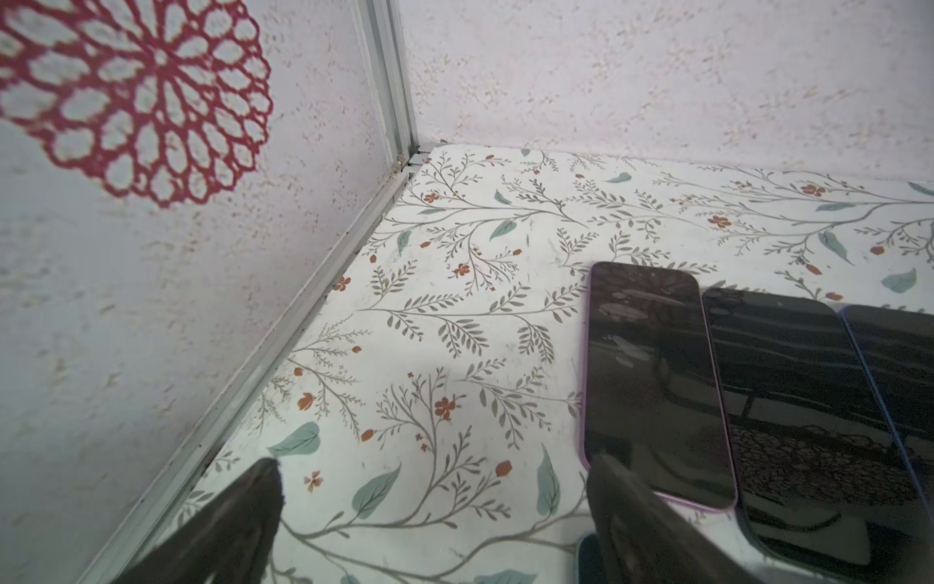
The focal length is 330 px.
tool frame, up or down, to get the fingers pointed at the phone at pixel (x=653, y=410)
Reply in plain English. It's down in the gripper's frame.
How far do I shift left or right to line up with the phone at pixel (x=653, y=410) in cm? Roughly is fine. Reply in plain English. My estimate is 12 centimeters right.
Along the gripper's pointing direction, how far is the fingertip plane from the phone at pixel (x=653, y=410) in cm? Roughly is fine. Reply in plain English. 7 centimeters from the fingertips.
